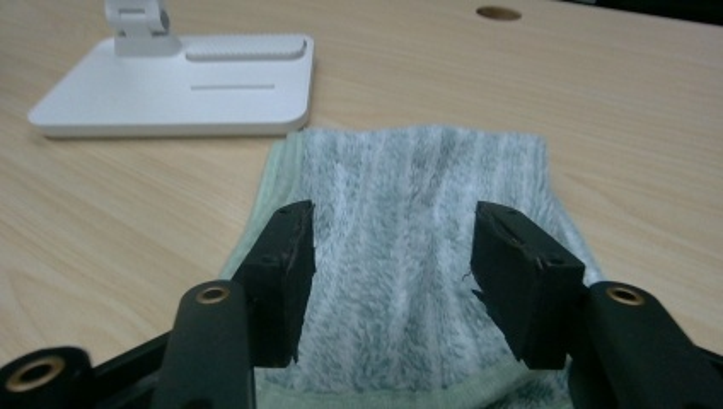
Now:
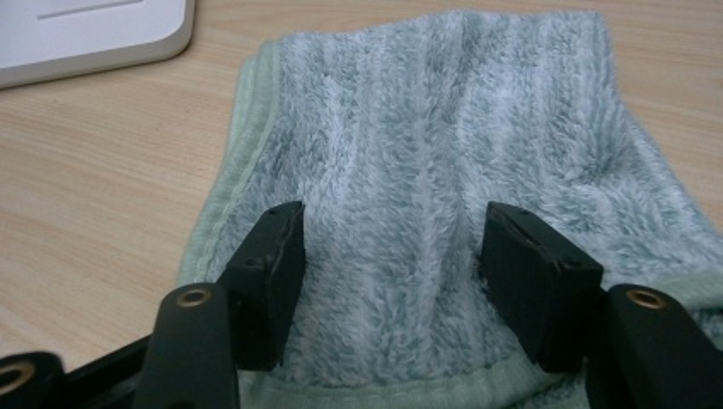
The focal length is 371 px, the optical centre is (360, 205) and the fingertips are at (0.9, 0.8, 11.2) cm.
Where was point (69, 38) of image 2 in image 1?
[214, 108]
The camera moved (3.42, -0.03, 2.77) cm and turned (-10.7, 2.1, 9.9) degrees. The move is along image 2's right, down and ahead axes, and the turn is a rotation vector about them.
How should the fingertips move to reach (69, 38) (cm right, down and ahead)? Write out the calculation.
In image 1: (214, 108)
Lens distortion: small
Corrected for the turn = (214, 108) rotated by (10.7, -2.1, -9.9) degrees = (166, 58)
Shift in x = 166 − 69 = 97 px
Pixels from centre = 166 − 360 = -194 px
Depth = (focal length × move right − pixels from centre × move ahead) / shift = (371 × 3.42 − (-194) × 2.77) / 97 = (1268.82 − (-537.38)) / 97 = 1806.2 / 97 = 18.6 cm
Right of the camera ≈ -14.7 cm
Down from the camera ≈ -8.5 cm
From the fingertips = (right, down, depth) − fingertips = (-14.7, -8.5, 18.6) − (0.9, 0.8, 11.2) = (-15.6, -9.3, 7.4) cm
Between the fingers? no
